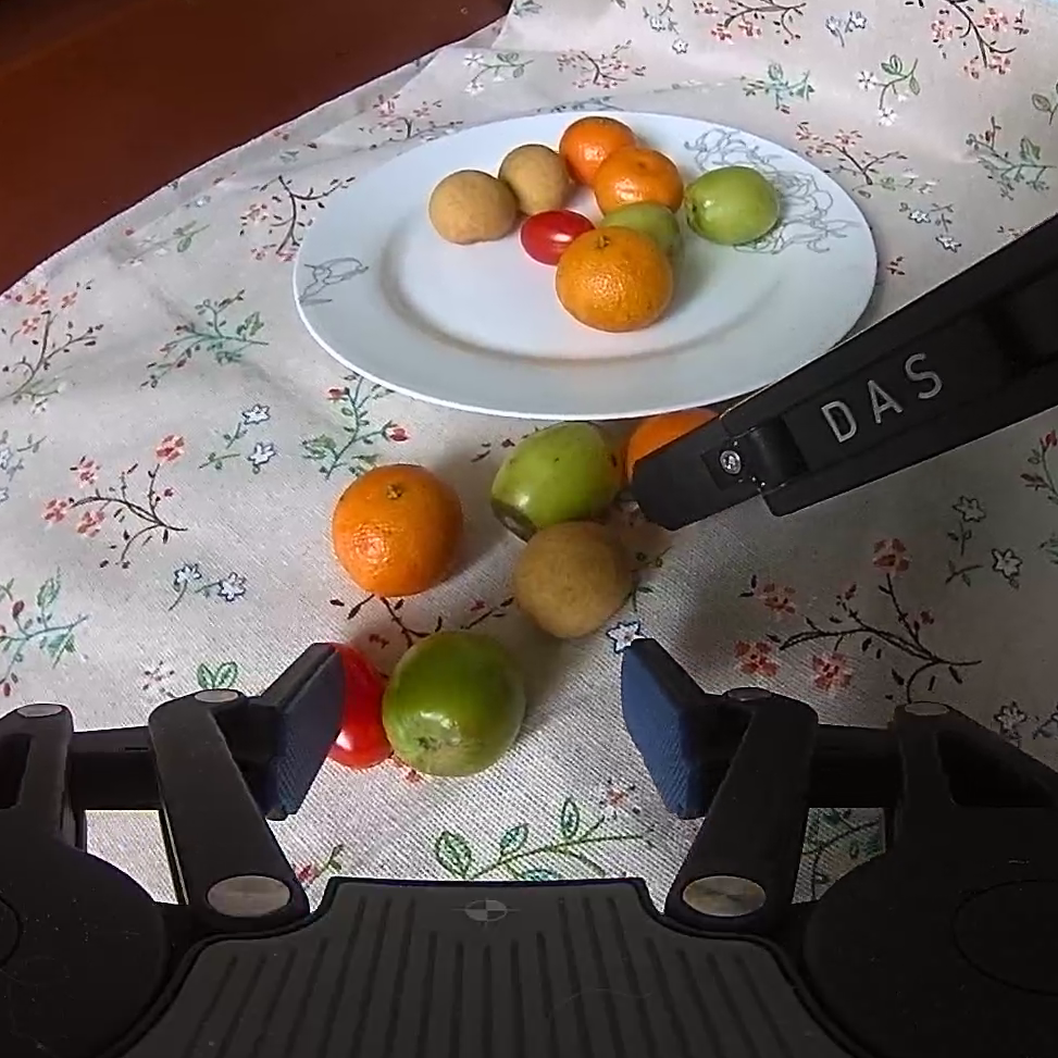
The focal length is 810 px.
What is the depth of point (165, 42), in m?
0.31
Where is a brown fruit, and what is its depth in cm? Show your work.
Position in the image: (572, 579)
Endpoints: (532, 622), (614, 532)
Size in pixels = √((614 − 532)² + (622 − 532)²) = 122 px
True size ≈ 2.8 cm
Distance = focal length × true size / size in pixels = 810 × 2.8 / 122 = 18.6 cm
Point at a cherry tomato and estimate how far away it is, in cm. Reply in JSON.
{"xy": [363, 720], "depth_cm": 16.6}
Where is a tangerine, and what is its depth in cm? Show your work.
Position in the image: (396, 530)
Endpoints: (397, 463), (397, 597)
Size in pixels = 597 − 463 = 134 px
True size ≈ 3.2 cm
Distance = focal length × true size / size in pixels = 810 × 3.2 / 134 = 19.3 cm
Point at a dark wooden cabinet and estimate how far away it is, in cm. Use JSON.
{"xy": [108, 73], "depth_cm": 30.1}
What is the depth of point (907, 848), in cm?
6.1
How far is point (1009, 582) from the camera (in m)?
0.18
